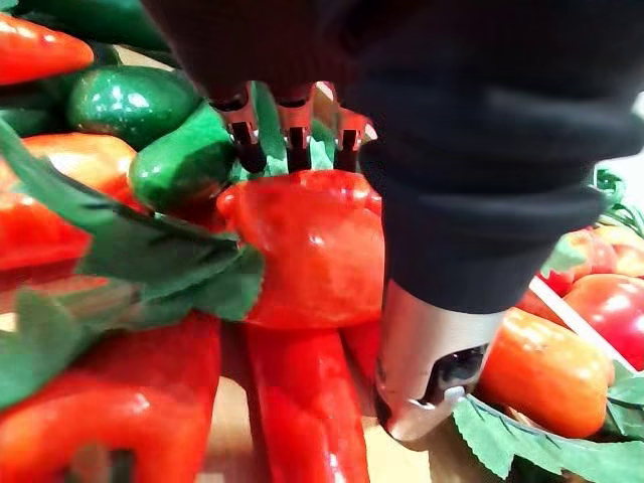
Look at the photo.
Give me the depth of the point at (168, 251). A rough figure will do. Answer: approximately 7 cm
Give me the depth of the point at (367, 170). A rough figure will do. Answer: approximately 6 cm
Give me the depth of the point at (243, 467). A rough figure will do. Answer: approximately 9 cm
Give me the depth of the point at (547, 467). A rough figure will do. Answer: approximately 10 cm
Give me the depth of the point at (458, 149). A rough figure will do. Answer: approximately 5 cm
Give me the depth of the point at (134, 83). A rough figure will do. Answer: approximately 14 cm
